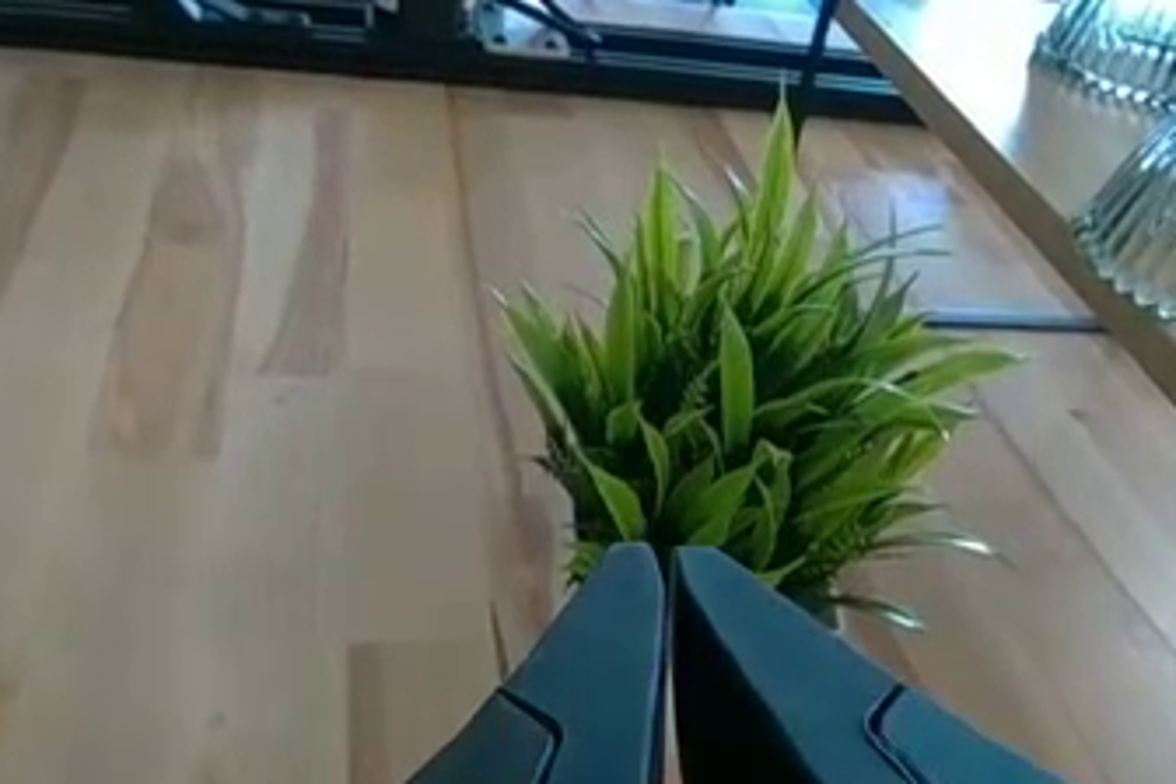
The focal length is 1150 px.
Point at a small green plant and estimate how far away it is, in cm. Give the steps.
Location: (750, 418)
Endpoints: (567, 568), (909, 301)
Size in the image = sqrt((909 - 567)^2 + (568 - 301)^2) = 434 px
Physical size ≈ 10.0 cm
Depth = focal length * physical size / size in the image = 1150 * 10.0 / 434 = 26.5 cm
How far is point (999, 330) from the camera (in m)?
0.55
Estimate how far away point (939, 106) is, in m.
0.36
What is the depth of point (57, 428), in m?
0.39
